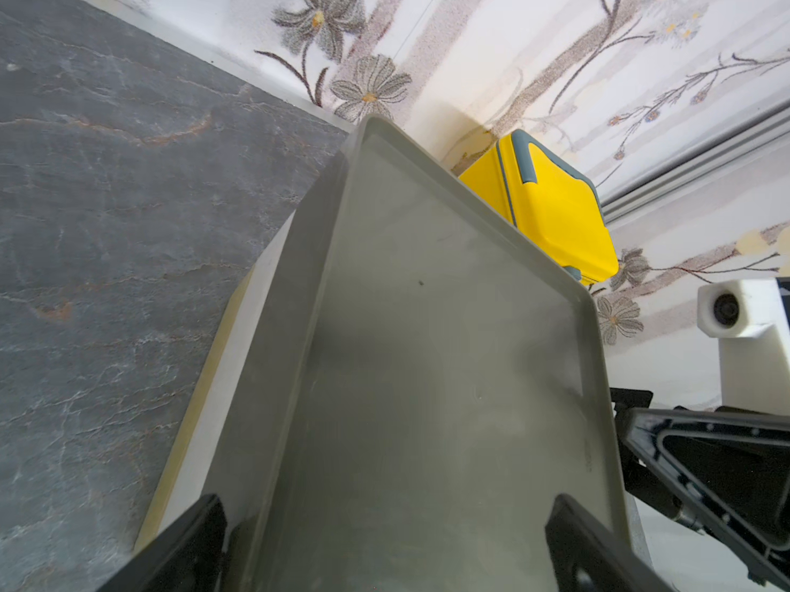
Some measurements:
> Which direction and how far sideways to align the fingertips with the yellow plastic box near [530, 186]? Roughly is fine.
170 millimetres right
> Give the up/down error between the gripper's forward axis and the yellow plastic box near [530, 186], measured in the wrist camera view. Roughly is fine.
21 millimetres up
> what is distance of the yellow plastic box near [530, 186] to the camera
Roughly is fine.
Roughly 413 millimetres
